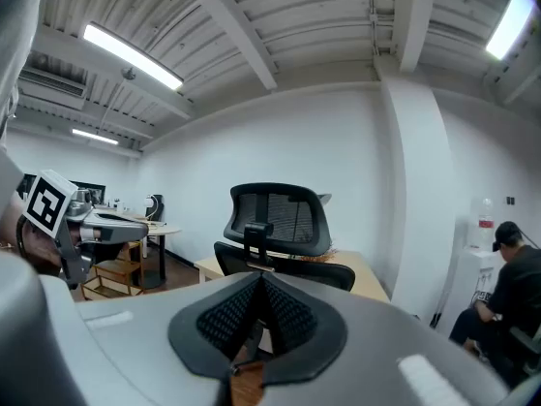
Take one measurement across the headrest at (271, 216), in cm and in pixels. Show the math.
True span ≈ 29.1 cm
Endpoints: (233, 210), (328, 225)
Span in pixels = √((328 − 233)² + (225 − 210)²) = 96 px
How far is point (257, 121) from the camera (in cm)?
175.0
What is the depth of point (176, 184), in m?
2.388
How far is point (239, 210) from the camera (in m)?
0.471
